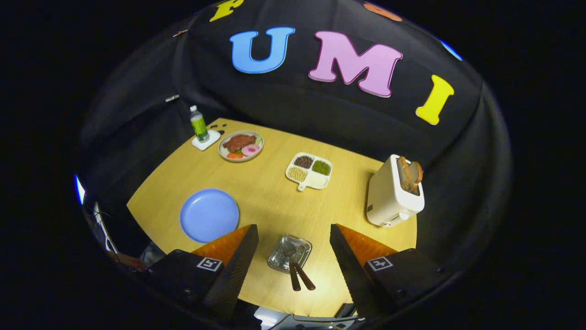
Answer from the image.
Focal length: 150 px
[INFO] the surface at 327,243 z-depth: 350 mm.
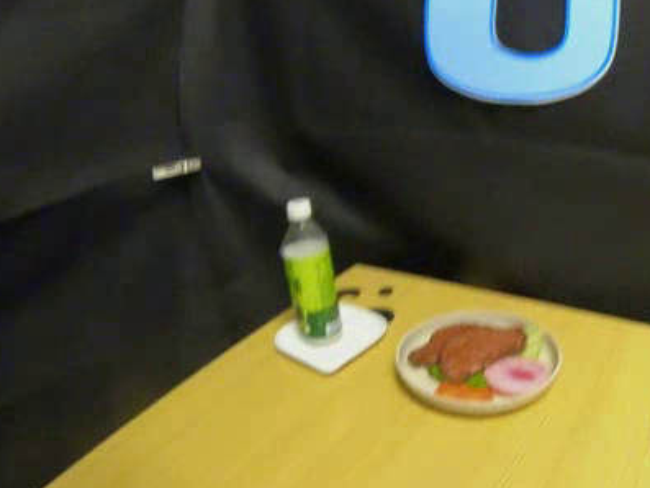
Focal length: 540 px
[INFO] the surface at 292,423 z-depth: 576 mm.
